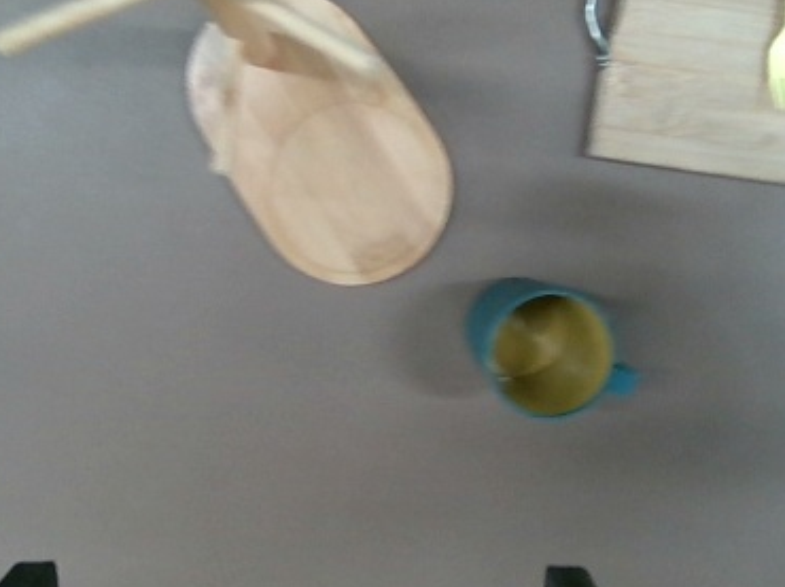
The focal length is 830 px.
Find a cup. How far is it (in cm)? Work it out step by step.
Location: (542, 340)
Endpoints: (507, 278), (580, 409)
Span in pixels = √((580 − 507)² + (409 − 278)²) = 150 px
Actual span ≈ 10.3 cm
Depth = focal length × actual span ÷ span in pixels = 830 × 10.3 ÷ 150 = 57.0 cm
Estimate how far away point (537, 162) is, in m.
0.59
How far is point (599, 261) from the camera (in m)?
0.60
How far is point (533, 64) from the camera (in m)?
0.58
